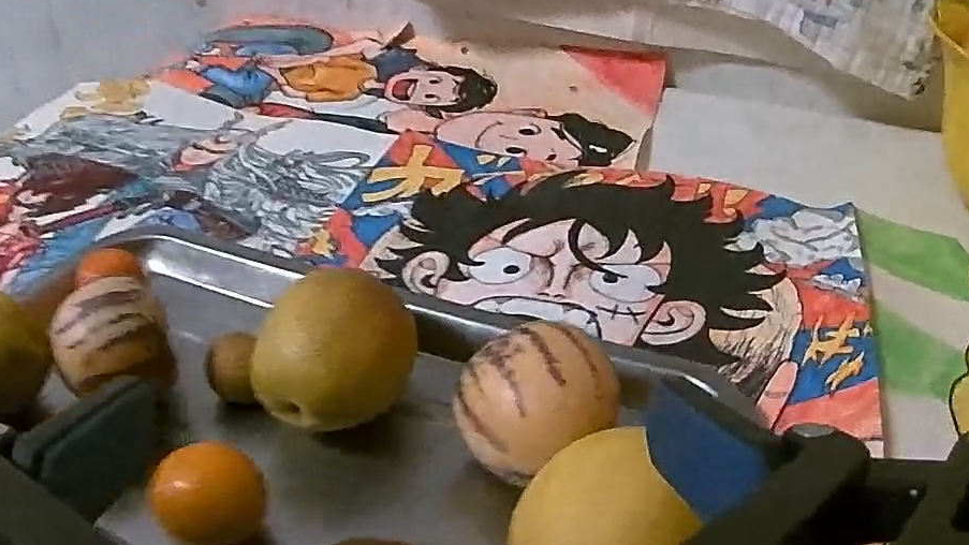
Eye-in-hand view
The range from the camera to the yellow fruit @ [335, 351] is 0.255m.
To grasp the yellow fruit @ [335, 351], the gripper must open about 0.051m.
